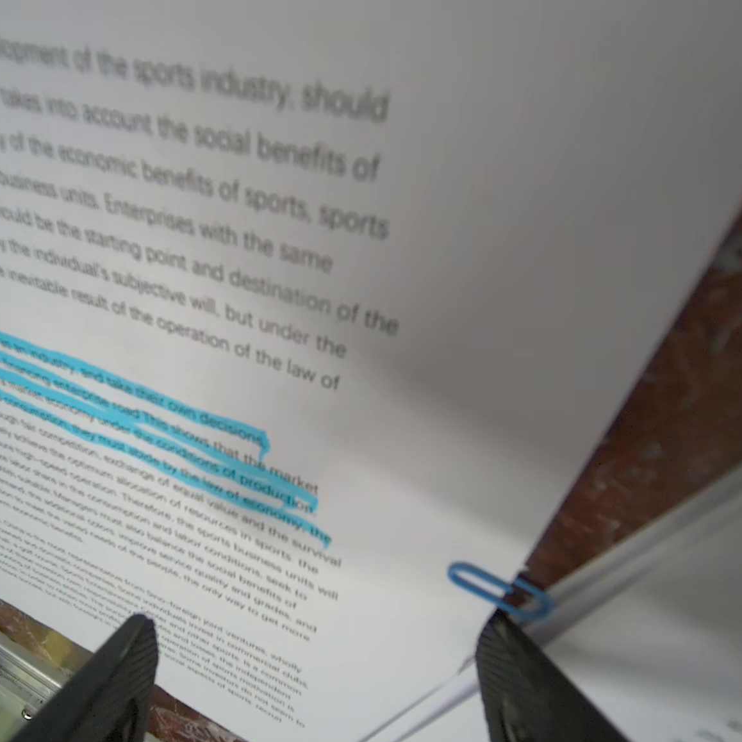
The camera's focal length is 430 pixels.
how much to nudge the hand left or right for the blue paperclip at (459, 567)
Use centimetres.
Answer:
right: 2.9 cm
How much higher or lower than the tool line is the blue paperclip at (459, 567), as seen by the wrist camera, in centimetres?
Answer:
up: 1.8 cm
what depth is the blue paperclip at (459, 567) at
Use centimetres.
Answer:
8.8 cm
